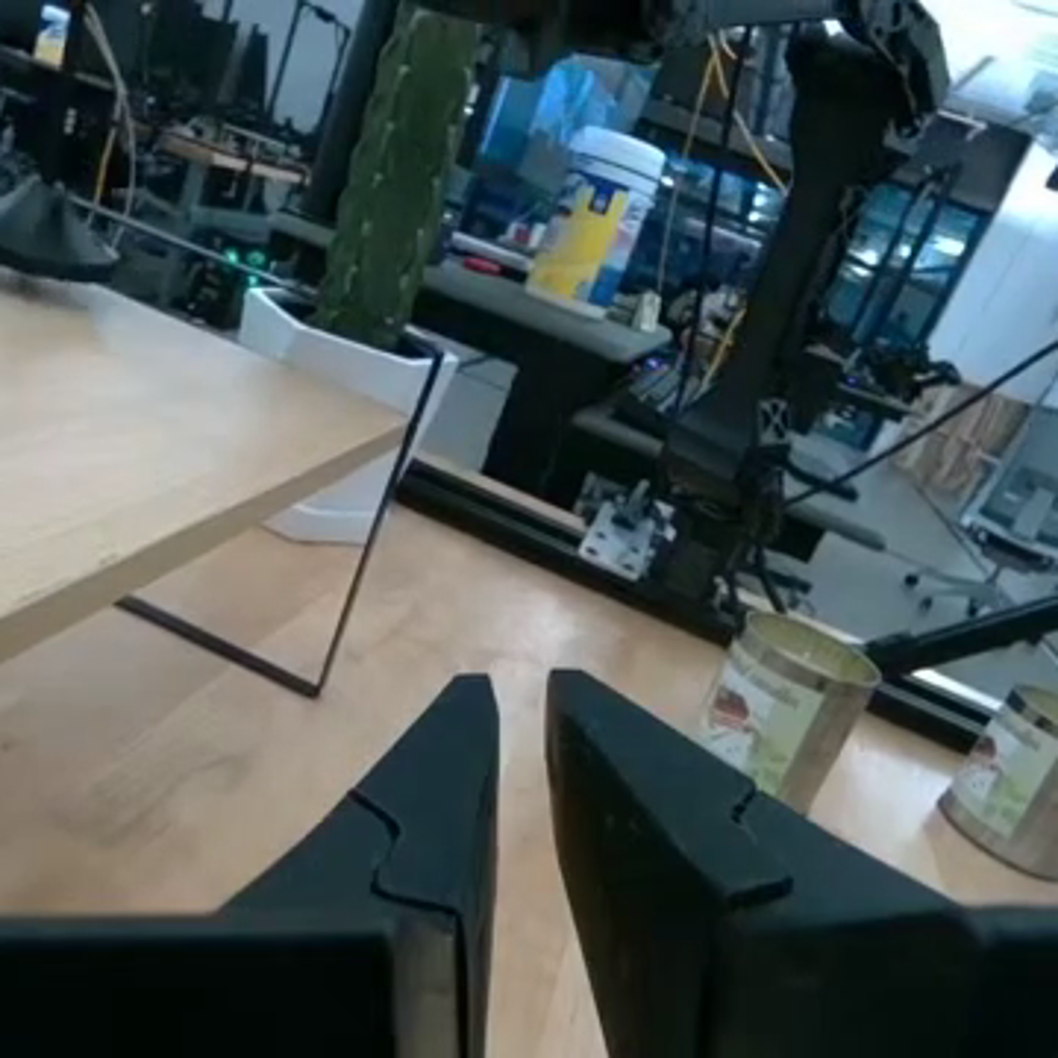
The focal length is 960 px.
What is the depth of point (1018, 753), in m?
0.549
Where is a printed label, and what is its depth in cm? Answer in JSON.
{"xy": [1015, 753], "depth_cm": 55.1}
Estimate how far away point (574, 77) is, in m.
1.271
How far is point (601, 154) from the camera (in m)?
1.183
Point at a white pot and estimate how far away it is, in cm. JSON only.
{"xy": [342, 524], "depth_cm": 64.3}
